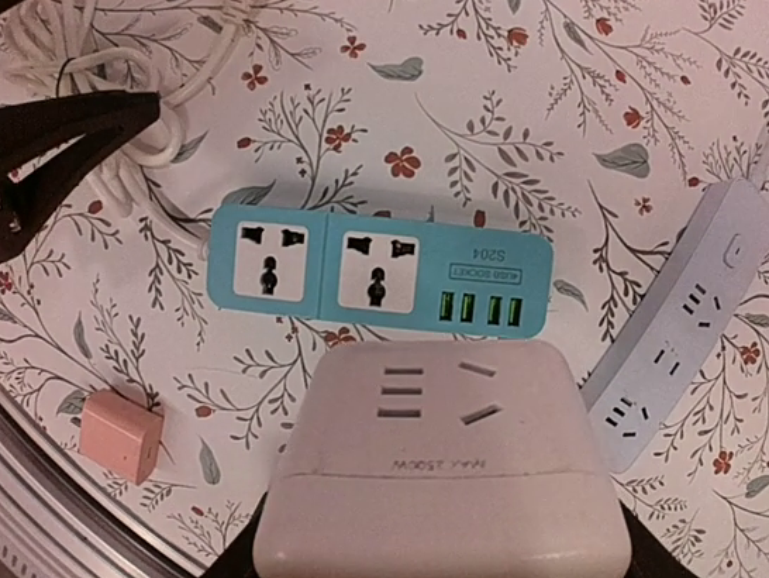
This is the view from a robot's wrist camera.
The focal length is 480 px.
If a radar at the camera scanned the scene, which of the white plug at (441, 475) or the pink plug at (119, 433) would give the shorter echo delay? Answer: the white plug
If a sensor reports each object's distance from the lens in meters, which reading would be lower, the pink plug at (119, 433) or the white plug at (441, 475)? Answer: the white plug
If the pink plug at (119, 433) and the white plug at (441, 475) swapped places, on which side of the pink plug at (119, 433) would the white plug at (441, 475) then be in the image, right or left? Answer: left
